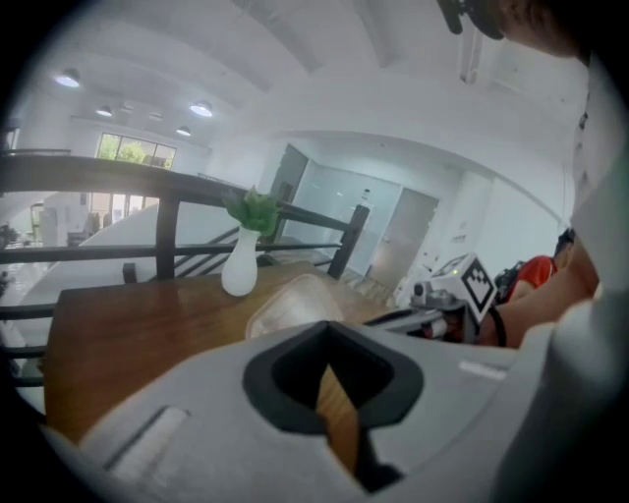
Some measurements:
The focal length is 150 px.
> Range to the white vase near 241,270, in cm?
37.9
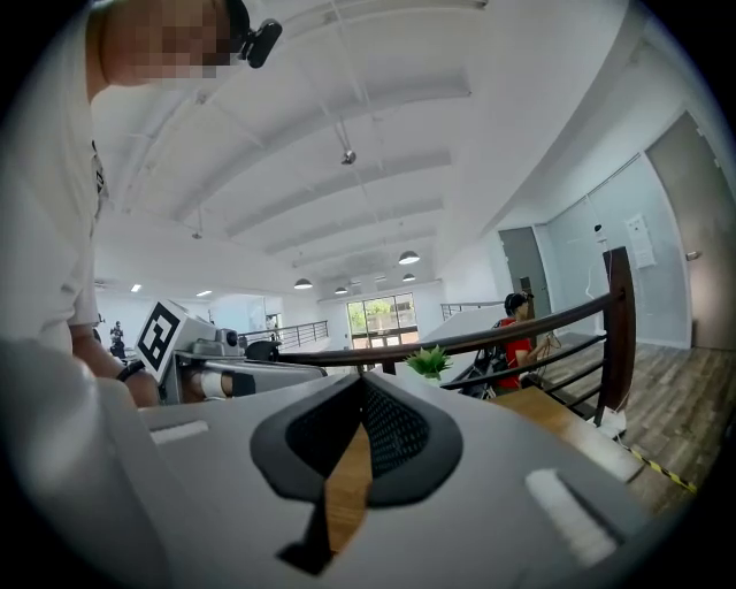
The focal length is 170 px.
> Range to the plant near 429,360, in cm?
60.6
